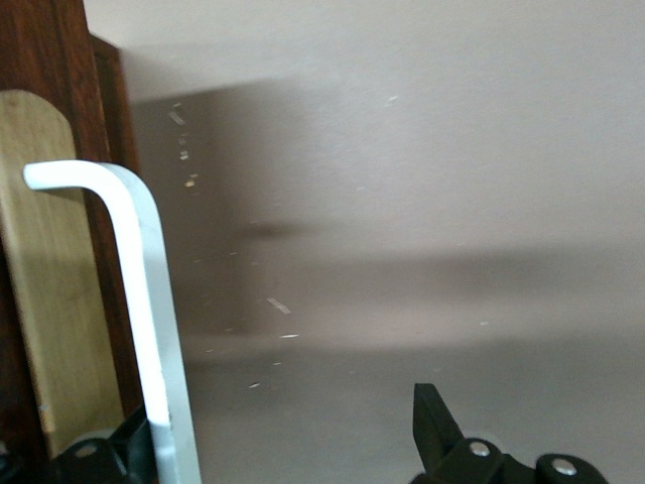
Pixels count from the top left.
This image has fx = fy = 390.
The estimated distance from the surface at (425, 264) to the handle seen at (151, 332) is 180 mm.
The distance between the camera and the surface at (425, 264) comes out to 250 mm.
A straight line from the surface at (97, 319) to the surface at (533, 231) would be 232 mm long.
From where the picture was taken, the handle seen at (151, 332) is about 110 mm away.
